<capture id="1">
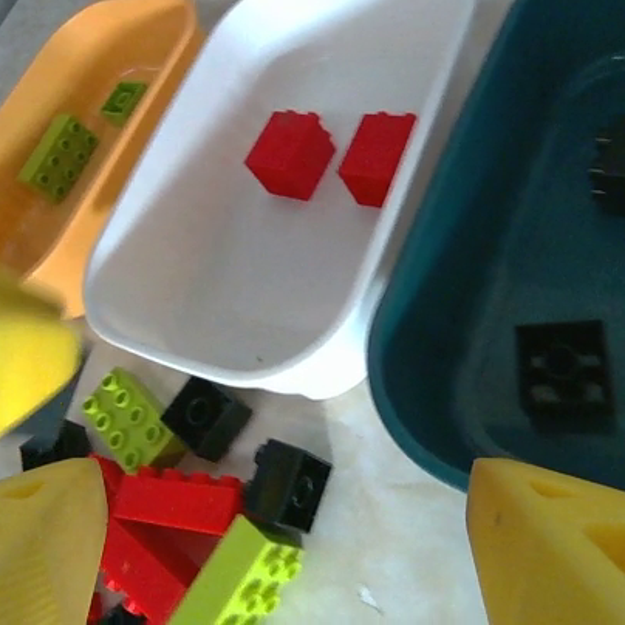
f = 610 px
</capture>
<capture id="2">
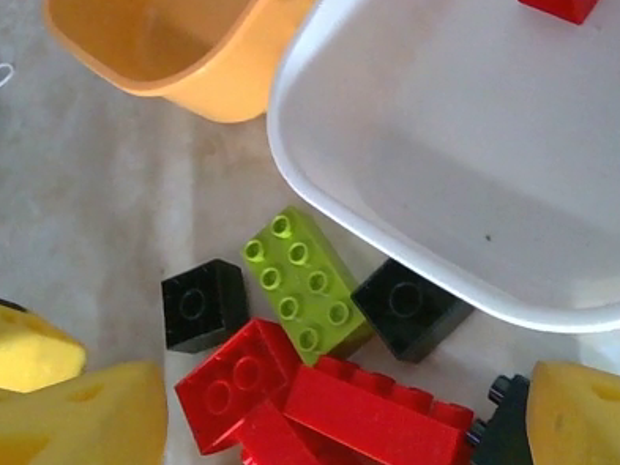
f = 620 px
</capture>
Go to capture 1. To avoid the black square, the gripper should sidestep right.
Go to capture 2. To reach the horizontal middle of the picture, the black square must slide left.
